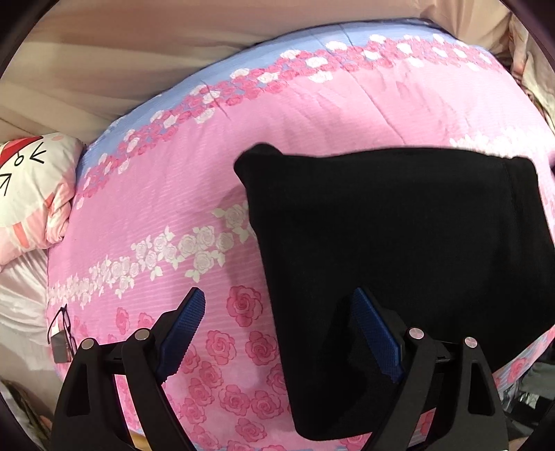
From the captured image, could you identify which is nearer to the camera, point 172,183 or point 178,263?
point 178,263

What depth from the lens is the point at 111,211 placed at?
30.1cm

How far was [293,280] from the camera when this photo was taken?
0.459 ft

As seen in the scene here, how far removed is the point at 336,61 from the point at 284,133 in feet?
0.65

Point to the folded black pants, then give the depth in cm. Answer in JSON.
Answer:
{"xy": [399, 242], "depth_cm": 13.1}

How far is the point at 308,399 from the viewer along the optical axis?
0.11 metres

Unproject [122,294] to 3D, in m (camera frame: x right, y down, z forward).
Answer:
(-0.223, 0.088, 0.238)

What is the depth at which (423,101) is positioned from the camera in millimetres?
209

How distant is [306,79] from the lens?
27.3 centimetres

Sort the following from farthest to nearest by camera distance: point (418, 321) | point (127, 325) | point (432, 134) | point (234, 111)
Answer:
point (234, 111)
point (127, 325)
point (432, 134)
point (418, 321)

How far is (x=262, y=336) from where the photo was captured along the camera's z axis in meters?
0.18

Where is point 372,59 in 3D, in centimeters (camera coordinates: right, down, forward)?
(16.5, -30.4, 25.7)

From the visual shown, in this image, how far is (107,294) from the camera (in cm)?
24.7

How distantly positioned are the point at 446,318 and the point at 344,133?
0.22 meters

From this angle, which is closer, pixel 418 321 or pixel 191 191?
pixel 418 321

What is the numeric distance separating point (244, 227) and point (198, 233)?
57 mm

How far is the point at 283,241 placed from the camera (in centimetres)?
14.7

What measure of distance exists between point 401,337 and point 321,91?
0.31 meters

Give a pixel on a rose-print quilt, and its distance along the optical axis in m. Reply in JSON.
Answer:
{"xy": [173, 215], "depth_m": 0.250}
